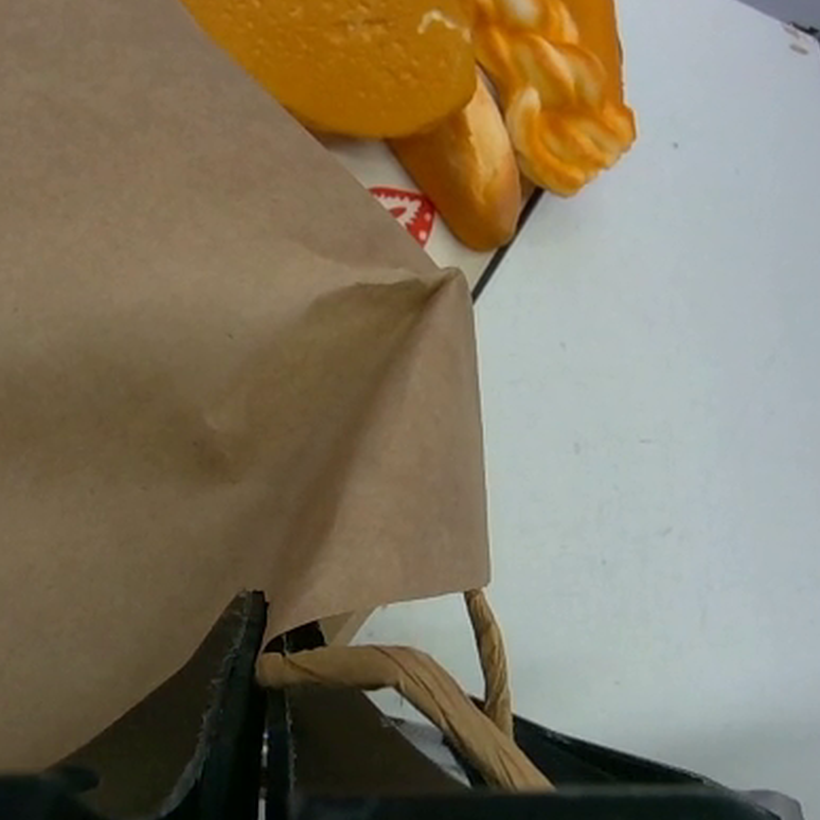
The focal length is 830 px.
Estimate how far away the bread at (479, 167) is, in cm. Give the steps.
True span ≈ 5.1 cm
Endpoints: (433, 203), (510, 144)
Span in pixels = √((510 − 433)² + (203 − 144)²) = 97 px
Depth = focal length × true span / span in pixels = 830 × 5.1 / 97 = 43.6 cm
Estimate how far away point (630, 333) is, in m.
0.538
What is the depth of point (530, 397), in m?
0.476
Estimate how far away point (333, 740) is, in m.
0.081
